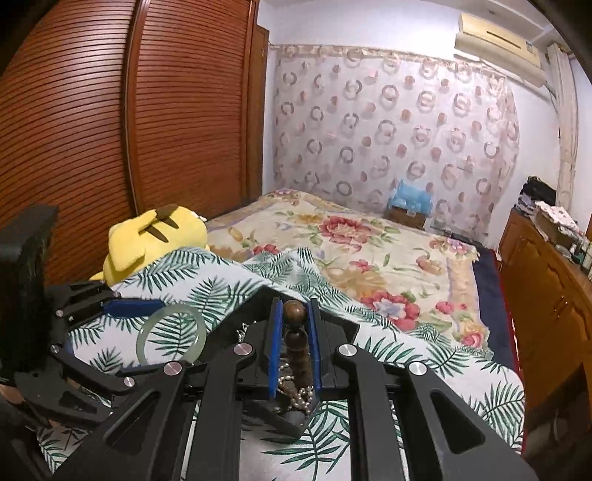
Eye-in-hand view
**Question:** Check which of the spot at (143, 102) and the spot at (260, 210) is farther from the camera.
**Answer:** the spot at (260, 210)

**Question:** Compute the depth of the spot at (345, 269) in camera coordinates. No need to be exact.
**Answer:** 83 cm

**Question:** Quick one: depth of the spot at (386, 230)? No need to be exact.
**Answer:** 117 cm

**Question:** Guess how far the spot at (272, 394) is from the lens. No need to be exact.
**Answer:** 7 cm

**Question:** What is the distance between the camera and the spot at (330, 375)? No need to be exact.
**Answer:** 7 cm

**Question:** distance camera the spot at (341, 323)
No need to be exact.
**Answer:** 23 cm

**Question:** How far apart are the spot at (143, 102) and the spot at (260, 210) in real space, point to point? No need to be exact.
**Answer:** 81 cm

